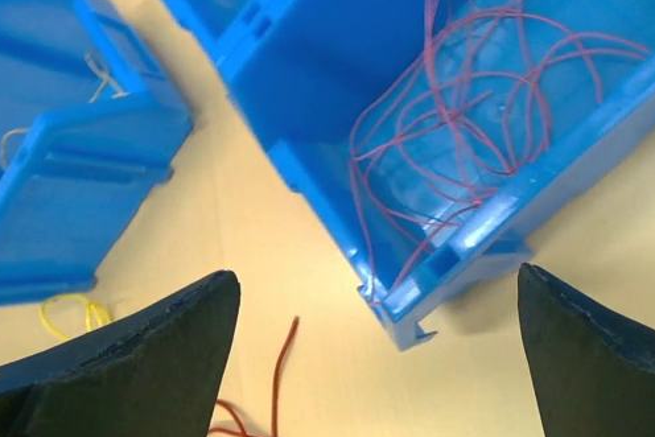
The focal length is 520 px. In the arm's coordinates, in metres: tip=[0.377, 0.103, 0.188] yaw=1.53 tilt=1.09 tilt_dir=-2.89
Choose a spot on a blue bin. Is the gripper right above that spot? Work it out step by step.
Blue bin: pixel (79, 126)
Going straight down, the gripper lands at: (444, 280)
Offset right in the image ~ -0.258 m
Offset up in the image ~ 0.103 m
Image right, in the arm's axes = (cos(yaw), sin(yaw)) = (cos(1.53), sin(1.53)) = (0.041, 0.999)
Image up, in the arm's axes = (-sin(yaw), cos(yaw)) = (-0.999, 0.041)
Move = offset right * image right + offset up * image up = -0.258 * (0.041, 0.999) + 0.103 * (-0.999, 0.041) = (-0.113, -0.254) m
Goal = tip + move = (0.377, 0.103) + (-0.113, -0.254) = (0.264, -0.151) m
Length of the move = sqrt((-0.113)**2 + (-0.254)**2) = 0.278 m
Lined up (within 0.02 m)? 0.278 >= 0.02, so no
